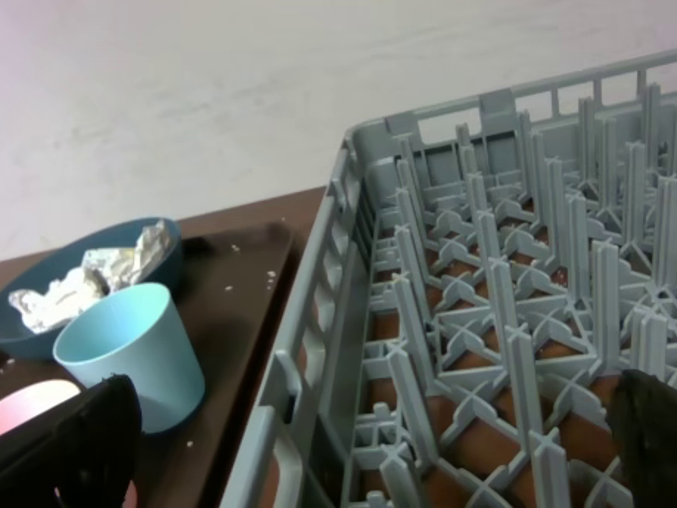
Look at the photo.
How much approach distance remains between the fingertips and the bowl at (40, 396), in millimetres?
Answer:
around 136 millimetres
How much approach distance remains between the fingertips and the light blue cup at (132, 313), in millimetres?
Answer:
around 217 millimetres
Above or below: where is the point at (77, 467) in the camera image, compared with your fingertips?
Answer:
below
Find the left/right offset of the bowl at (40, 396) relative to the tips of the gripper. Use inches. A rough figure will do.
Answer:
7 inches left
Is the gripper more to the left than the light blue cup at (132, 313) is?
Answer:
no
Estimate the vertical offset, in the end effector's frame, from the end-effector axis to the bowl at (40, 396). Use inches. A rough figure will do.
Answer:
5 inches down
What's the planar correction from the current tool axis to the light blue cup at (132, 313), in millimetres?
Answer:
169 millimetres left / 119 millimetres down
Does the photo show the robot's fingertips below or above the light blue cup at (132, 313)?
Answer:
below
